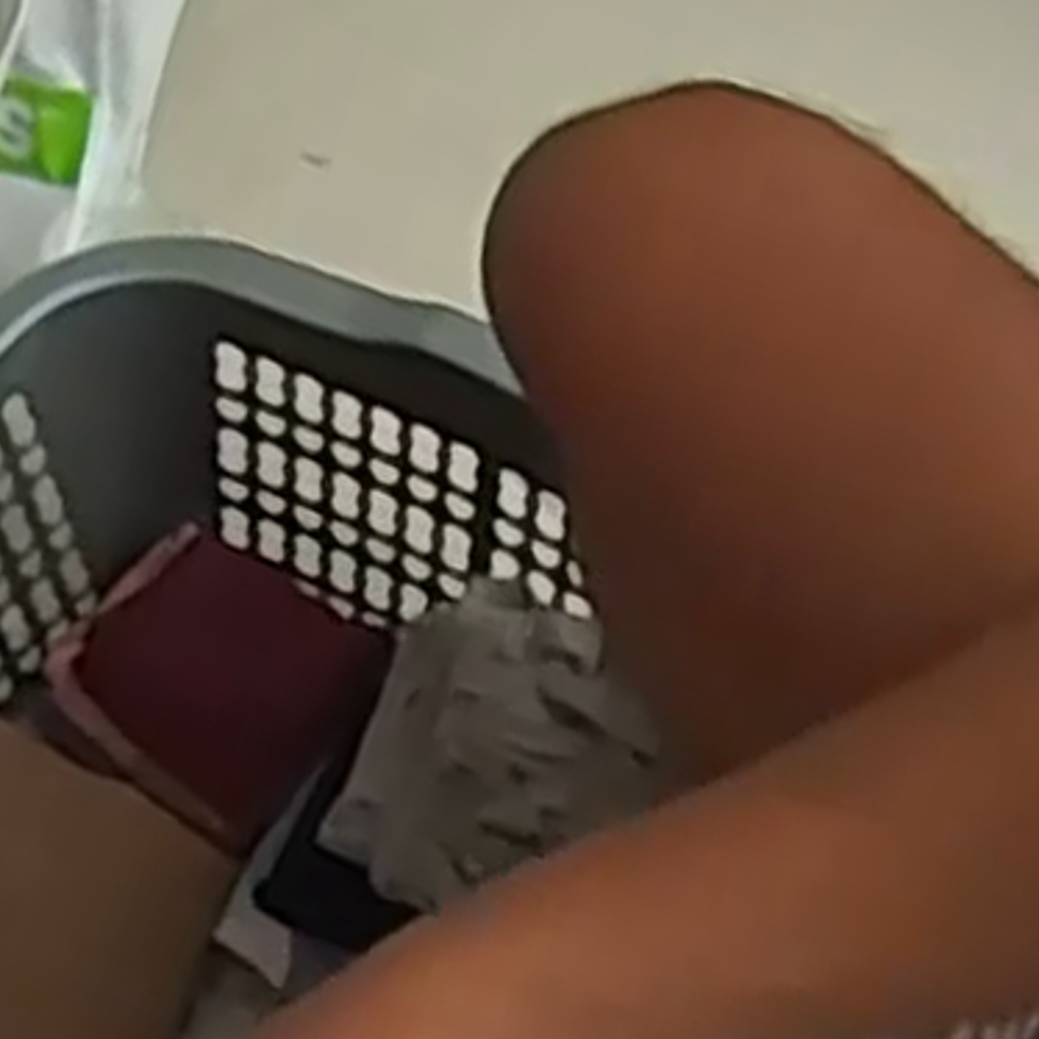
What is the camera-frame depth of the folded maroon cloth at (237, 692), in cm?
96.3
